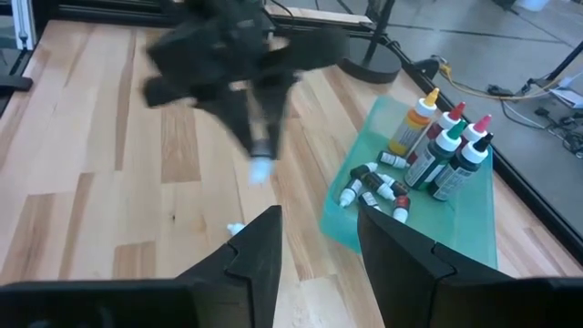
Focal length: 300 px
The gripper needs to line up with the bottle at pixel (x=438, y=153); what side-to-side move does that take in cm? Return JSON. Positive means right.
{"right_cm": 18}

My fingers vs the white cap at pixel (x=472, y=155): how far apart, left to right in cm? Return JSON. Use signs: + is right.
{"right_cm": 22}

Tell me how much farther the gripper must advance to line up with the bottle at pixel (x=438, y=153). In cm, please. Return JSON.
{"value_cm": 27}

